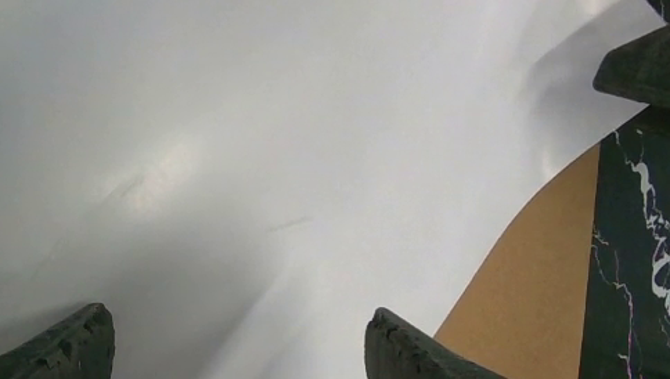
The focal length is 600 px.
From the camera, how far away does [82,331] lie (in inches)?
4.58

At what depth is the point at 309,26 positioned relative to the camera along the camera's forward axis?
0.173 metres

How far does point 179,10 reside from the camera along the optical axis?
0.484 ft

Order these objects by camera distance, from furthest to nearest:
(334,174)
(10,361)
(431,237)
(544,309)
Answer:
1. (544,309)
2. (431,237)
3. (334,174)
4. (10,361)

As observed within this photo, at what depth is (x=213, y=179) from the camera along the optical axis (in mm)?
159

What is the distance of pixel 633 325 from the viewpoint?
12.89 inches

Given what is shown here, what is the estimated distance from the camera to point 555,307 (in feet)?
0.902

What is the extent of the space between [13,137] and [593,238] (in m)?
0.249

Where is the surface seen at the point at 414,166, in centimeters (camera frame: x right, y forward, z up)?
(2.6, 20.7, 0.7)

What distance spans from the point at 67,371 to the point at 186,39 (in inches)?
3.38

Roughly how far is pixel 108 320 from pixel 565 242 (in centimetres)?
20.2

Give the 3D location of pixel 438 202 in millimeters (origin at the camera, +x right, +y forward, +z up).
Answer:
(35, 217, -5)

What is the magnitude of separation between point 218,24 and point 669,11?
234 mm

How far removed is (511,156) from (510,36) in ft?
0.143

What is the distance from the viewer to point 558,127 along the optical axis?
25.6 cm

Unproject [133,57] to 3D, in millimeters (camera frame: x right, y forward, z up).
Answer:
(-48, 141, 32)

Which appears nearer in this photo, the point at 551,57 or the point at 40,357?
the point at 40,357

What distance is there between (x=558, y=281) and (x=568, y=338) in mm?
32

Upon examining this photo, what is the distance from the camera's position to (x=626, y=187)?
0.300m

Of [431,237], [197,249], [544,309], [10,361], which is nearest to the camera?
[10,361]

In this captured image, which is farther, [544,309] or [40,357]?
[544,309]

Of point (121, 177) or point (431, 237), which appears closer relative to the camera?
point (121, 177)

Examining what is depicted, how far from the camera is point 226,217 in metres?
0.163
